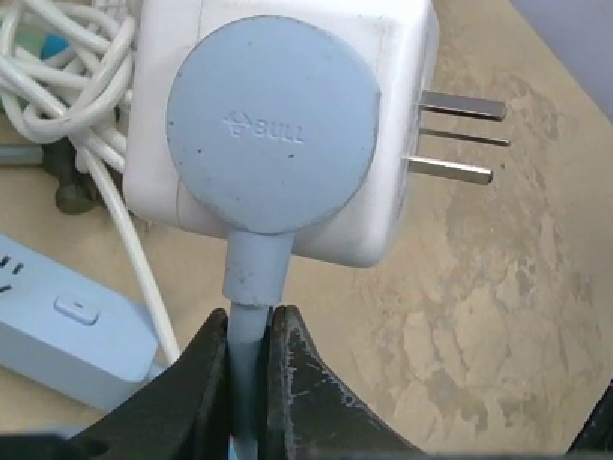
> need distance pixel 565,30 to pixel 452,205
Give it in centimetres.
Roughly 34.8 centimetres.
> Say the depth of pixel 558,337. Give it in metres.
Roughly 0.470 metres.
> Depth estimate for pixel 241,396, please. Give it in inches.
Roughly 4.8 inches.
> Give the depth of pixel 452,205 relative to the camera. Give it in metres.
Roughly 0.480 metres.
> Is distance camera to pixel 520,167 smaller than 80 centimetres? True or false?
True.
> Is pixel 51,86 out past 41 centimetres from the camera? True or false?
False.
